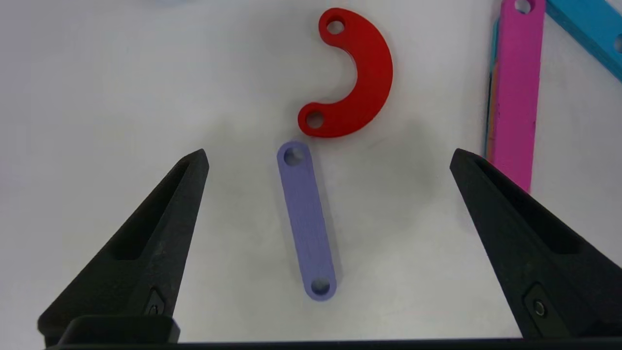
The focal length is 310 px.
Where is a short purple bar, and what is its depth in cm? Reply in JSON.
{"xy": [306, 223], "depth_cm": 16.8}
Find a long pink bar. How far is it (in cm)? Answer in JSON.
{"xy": [513, 92], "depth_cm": 15.7}
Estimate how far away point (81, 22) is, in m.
0.18
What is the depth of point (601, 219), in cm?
16.5
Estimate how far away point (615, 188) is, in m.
0.16
